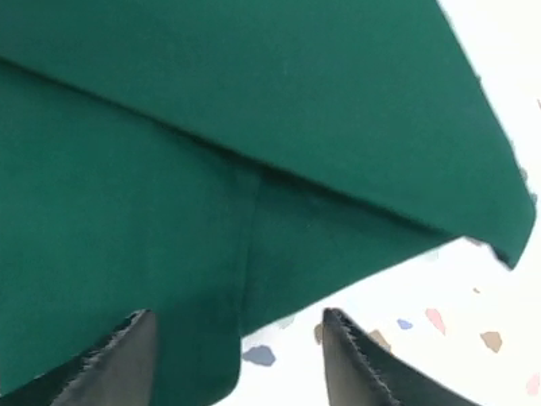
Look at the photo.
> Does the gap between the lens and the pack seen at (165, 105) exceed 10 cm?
yes
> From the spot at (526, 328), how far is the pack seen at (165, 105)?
roughly 24.9 cm
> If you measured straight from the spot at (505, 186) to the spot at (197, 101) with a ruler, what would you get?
roughly 15.8 cm
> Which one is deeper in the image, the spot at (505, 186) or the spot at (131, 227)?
the spot at (505, 186)
